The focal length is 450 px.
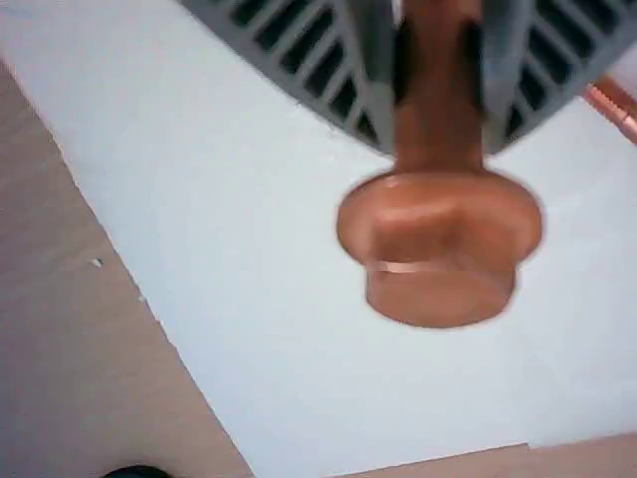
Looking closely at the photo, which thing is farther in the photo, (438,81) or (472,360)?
(472,360)

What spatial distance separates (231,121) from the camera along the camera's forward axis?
11.53 inches

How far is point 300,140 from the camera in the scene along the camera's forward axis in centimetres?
29.4

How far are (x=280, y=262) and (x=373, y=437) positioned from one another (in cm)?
15.5

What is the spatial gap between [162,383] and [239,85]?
0.706 feet

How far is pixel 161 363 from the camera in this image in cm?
32.4

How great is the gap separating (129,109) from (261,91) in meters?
0.086

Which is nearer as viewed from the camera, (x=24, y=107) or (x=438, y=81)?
(x=438, y=81)

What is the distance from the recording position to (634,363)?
1.069 feet

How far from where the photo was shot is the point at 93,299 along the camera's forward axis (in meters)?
0.312

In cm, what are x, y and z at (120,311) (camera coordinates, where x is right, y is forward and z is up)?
(-13.0, 31.6, -5.4)

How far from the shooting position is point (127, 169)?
30.5 centimetres

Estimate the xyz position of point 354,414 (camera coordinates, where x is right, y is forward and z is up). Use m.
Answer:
(0.035, 0.341, -0.136)

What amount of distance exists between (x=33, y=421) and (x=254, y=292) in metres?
0.204

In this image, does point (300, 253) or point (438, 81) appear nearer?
point (438, 81)

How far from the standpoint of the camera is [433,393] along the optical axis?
33.6 centimetres

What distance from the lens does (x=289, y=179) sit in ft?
0.988
